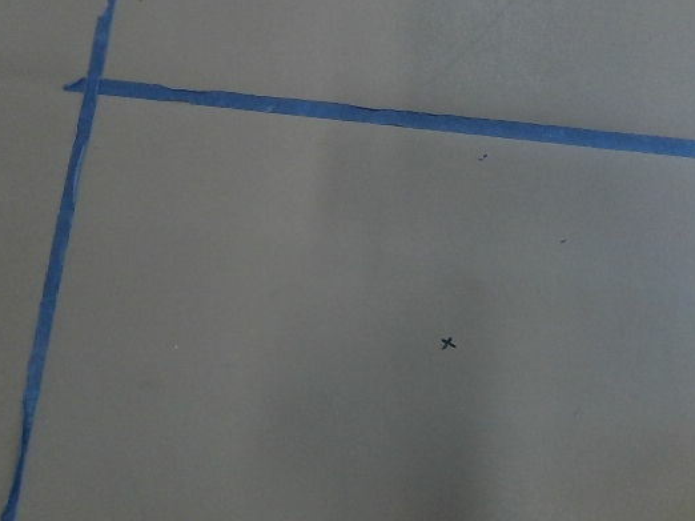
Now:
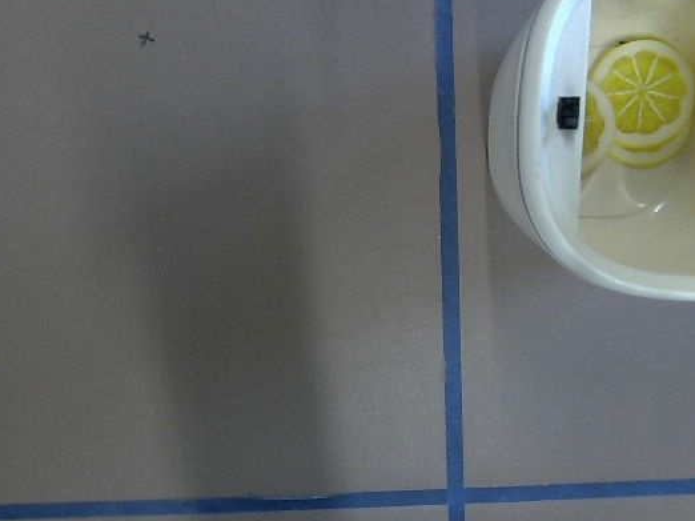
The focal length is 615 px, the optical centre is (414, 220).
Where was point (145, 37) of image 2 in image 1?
[447, 343]
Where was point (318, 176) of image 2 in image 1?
out of view
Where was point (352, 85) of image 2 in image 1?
[652, 430]
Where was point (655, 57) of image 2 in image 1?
out of view
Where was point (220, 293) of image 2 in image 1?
out of view
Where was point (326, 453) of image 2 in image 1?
out of view
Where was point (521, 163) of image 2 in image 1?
out of view
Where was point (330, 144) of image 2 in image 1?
[620, 488]
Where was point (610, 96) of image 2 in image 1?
out of view
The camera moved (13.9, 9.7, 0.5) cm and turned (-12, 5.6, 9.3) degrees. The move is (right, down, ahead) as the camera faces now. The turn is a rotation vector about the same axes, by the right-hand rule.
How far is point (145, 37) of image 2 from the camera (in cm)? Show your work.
Same point in image 1: (447, 343)
Lens distortion: small
With the camera's turn undone = (447, 343) rotated by (12, -5.6, -9.3) degrees = (396, 211)
Disparity in x = 396 - 145 = 251 px
Pixels from centre = 396 - 414 = -18 px
Depth = (focal length × move right - pixels from centre × move ahead) / disparity = (615 × 13.9 - (-18) × 0.5) / 251 = (8548.5 - (-9)) / 251 = 8557.5 / 251 = 34.1 cm
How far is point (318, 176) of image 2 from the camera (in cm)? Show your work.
Same point in image 1: out of view, so can't triangulate
Depth by eye ≈ 35.4 cm
